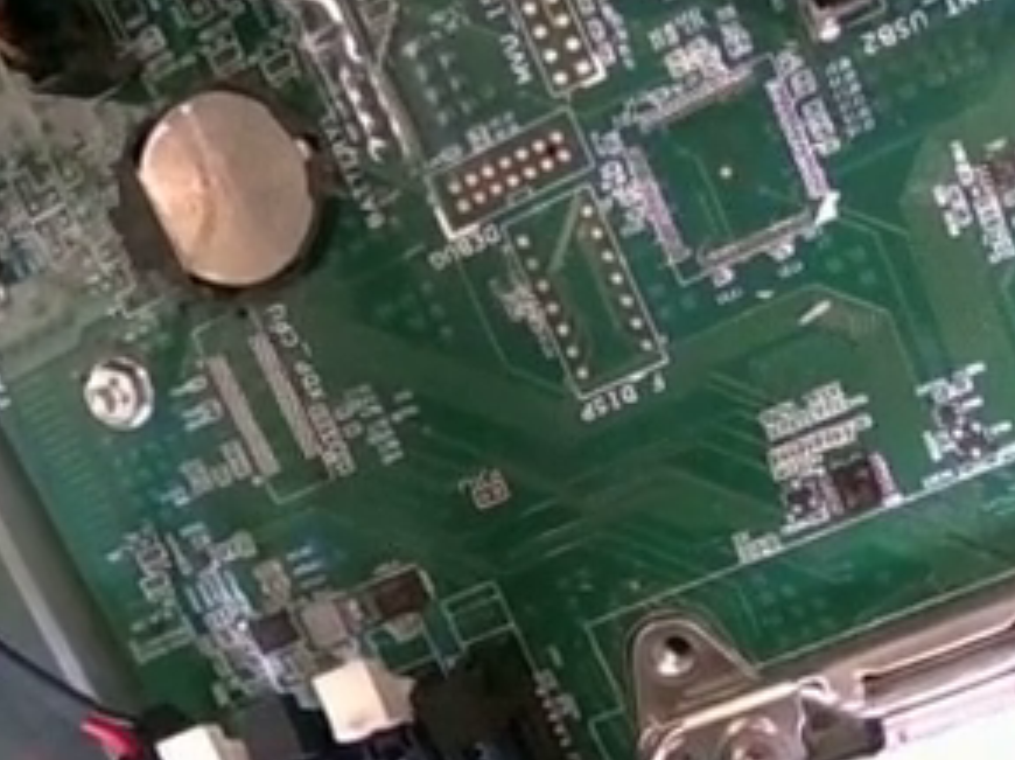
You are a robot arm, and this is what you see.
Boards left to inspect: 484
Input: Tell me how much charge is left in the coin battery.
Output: I can't tell the battery's remaining charge from a photo.
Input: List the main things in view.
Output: Green circuit board, coin battery, screw, metal bracket, connectors, small components
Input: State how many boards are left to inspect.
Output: There are 484 boards left to inspect.
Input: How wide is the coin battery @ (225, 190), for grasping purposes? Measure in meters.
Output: 0.020 metres
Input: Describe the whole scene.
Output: A green circuit board fills most of the view, with a round, silvery coin battery at the upper left and a screw below it. White printed labels, rows of pin holes and small components are spread over the board. A shiny metal bracket sits at the lower right, and white and black connectors are along the bottom left.
